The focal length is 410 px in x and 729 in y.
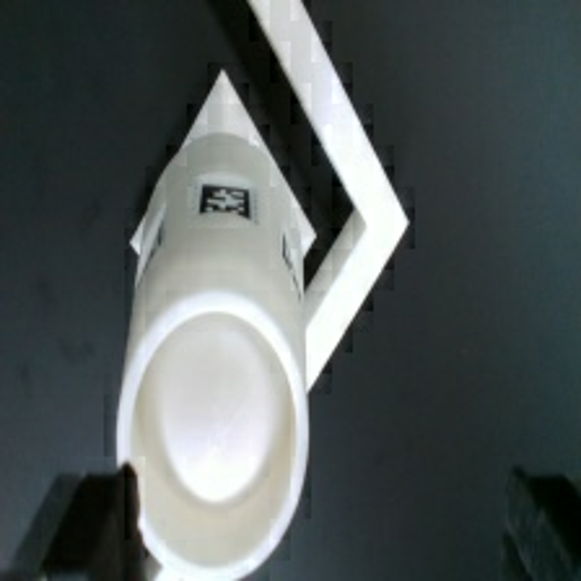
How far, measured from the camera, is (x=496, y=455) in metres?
0.339

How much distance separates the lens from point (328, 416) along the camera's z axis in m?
0.312

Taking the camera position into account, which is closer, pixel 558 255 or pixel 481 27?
pixel 481 27

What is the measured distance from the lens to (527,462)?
0.345 metres

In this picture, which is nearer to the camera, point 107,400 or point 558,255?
point 107,400

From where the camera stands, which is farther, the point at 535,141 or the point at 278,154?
the point at 535,141

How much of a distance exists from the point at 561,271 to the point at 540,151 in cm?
5.9

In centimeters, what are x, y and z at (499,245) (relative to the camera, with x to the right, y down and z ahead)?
(15.2, -1.7, 30.6)

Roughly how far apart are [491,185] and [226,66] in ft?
0.632

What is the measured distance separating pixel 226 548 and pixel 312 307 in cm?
13.7

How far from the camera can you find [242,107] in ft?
0.846

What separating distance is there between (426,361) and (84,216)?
248 mm

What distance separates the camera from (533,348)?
32.6 centimetres

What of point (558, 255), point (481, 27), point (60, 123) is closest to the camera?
point (60, 123)

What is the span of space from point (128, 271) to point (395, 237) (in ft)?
0.578

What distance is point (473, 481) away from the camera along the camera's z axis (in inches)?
13.42

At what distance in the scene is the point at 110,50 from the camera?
9.78 inches

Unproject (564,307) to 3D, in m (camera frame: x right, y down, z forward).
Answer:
(0.212, 0.009, 0.323)

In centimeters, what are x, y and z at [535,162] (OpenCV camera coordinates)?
(17.5, -5.1, 29.9)

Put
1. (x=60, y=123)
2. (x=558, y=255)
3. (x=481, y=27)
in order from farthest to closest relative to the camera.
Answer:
(x=558, y=255), (x=481, y=27), (x=60, y=123)

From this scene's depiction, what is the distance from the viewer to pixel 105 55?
0.816ft

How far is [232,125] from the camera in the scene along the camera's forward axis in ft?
0.847

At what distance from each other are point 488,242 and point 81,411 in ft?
0.982
